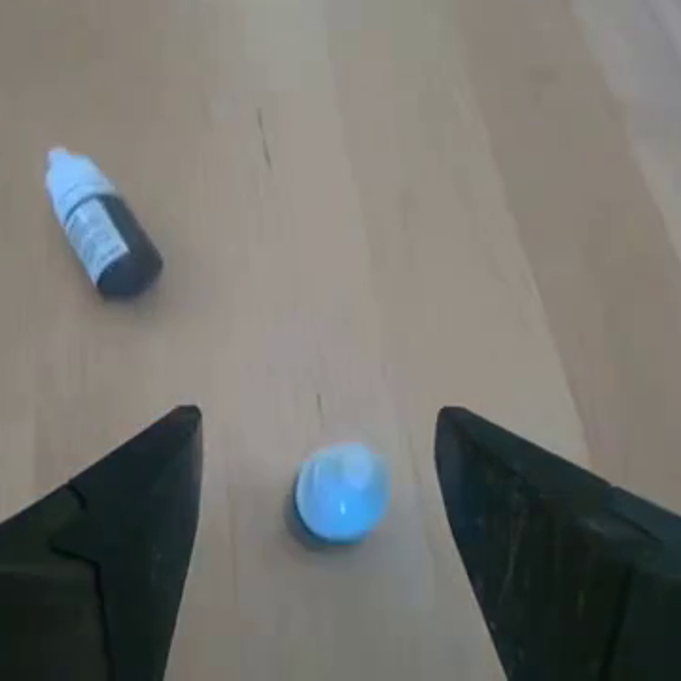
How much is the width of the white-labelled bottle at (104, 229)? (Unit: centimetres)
1.7cm

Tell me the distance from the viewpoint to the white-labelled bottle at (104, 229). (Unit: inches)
6.2in

